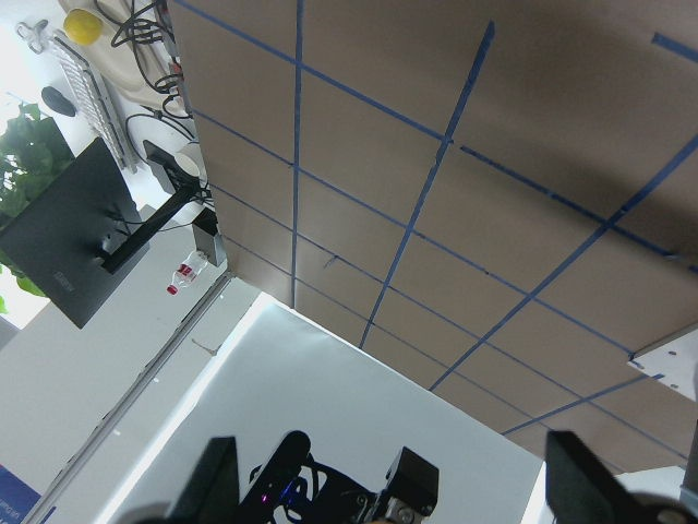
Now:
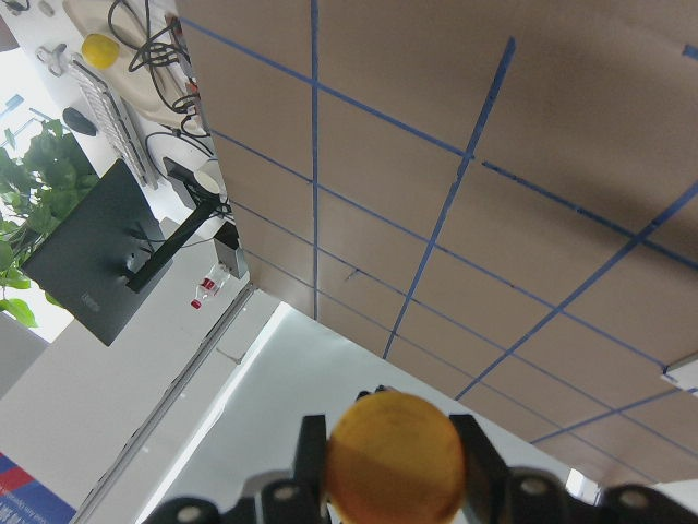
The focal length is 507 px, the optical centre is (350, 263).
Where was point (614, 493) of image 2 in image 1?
on the gripper
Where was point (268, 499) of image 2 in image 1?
on the gripper
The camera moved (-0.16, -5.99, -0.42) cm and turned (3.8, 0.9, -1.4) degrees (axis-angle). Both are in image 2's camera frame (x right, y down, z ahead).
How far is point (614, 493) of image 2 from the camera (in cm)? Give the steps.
Same point in image 1: it moves with the camera, so can't triangulate
Depth: about 10.7 cm
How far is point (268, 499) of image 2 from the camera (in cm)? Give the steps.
Same point in image 1: it moves with the camera, so can't triangulate
Depth: about 11.0 cm
